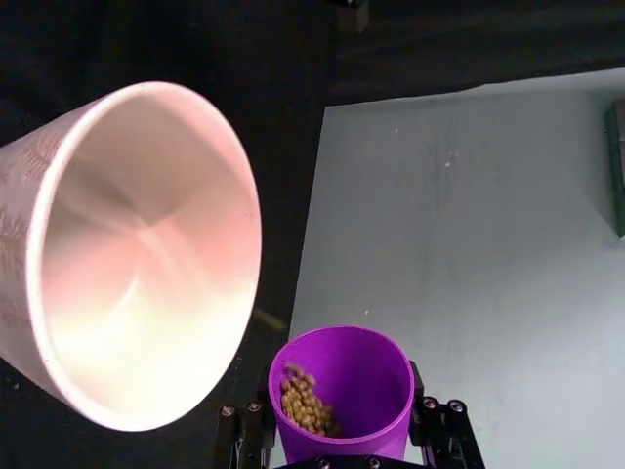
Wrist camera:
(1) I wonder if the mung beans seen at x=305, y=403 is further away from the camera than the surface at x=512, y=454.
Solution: No
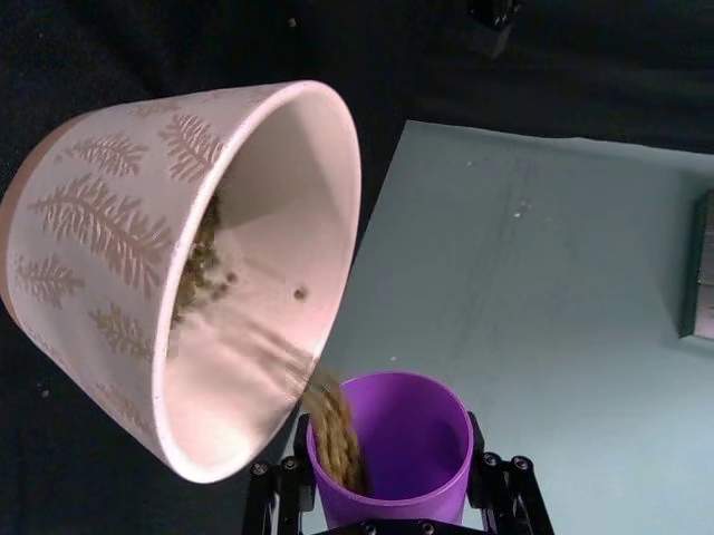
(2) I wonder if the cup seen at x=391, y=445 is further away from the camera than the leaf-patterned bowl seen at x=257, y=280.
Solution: No
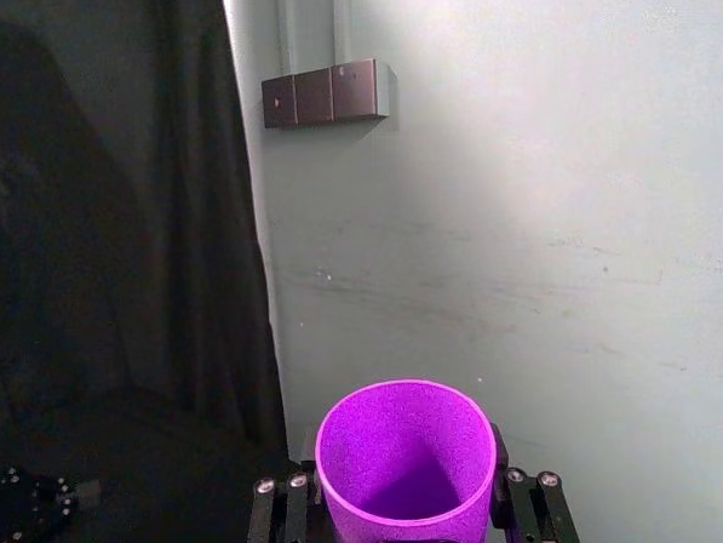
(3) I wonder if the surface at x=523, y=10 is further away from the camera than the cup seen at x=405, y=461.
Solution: Yes
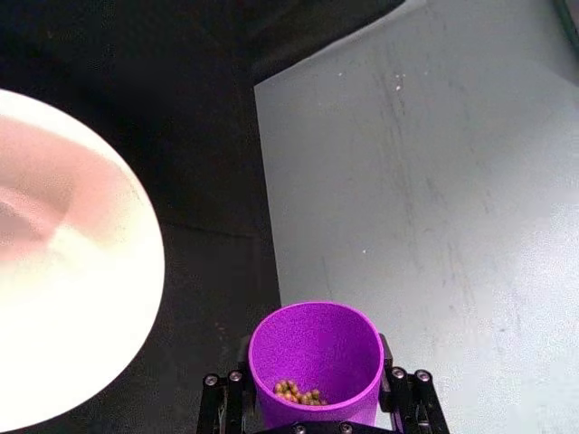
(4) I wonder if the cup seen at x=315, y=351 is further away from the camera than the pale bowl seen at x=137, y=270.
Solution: No
